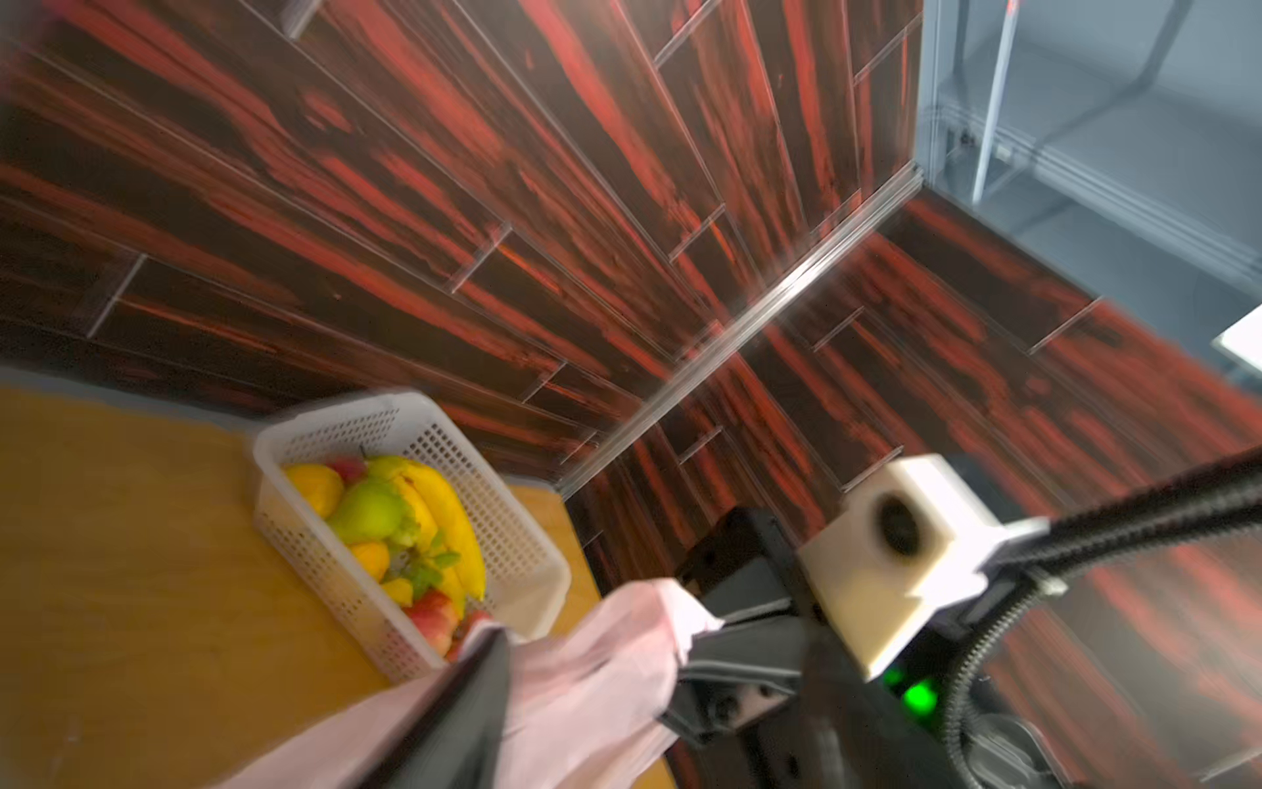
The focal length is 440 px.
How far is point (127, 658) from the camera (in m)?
0.341
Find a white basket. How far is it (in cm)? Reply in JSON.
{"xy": [396, 423], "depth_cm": 61.8}
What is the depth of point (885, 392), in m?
0.756
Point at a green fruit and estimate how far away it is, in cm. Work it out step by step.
Location: (370, 513)
Edge pixels: (348, 488), (386, 538)
Apparent size = √((386 − 348)² + (538 − 488)²) = 63 px
Physical size ≈ 6.2 cm
Depth = focal length × physical size / apparent size = 440 × 6.2 / 63 = 43.3 cm
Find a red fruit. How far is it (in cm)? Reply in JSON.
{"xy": [348, 467], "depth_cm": 51.2}
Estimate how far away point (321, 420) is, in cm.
48.2
